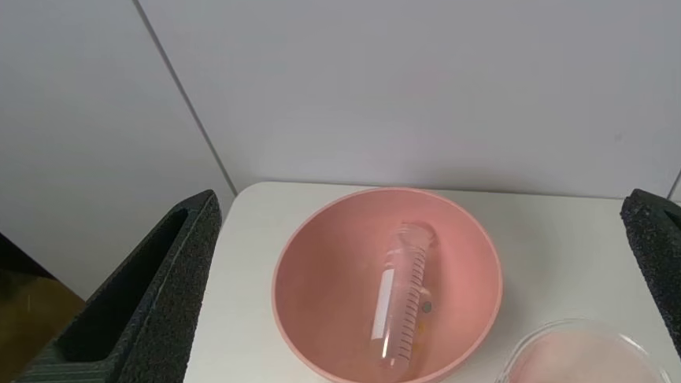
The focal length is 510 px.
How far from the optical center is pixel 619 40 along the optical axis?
0.316 m

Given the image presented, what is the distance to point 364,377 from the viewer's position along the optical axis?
35.2 centimetres

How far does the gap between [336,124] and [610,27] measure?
0.214 meters

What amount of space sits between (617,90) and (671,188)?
4.82 inches

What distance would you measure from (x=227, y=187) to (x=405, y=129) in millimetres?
212

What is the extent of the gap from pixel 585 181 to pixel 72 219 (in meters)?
0.605

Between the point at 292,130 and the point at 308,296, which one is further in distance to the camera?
the point at 292,130

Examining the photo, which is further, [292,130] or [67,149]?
[67,149]

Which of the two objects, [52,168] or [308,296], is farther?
[52,168]

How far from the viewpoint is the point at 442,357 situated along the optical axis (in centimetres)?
34.7

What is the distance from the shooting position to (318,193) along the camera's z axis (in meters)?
0.490

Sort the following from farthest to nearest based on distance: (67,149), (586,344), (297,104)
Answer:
(67,149) → (297,104) → (586,344)

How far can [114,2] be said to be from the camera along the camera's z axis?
38.0 cm

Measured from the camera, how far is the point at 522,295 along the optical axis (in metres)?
0.384

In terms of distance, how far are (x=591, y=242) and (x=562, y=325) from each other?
169 millimetres

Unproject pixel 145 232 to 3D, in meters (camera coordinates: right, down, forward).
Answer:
(-0.243, 0.052, 0.657)

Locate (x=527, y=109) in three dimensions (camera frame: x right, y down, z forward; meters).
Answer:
(0.140, -0.061, 0.374)

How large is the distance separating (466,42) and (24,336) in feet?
4.875

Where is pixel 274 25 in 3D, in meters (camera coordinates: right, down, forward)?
(-0.045, -0.115, 0.366)

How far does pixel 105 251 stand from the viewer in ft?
2.406

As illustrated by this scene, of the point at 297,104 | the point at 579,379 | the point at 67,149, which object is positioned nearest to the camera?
the point at 579,379

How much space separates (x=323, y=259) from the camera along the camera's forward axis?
386 millimetres

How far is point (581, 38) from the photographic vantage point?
0.321 m
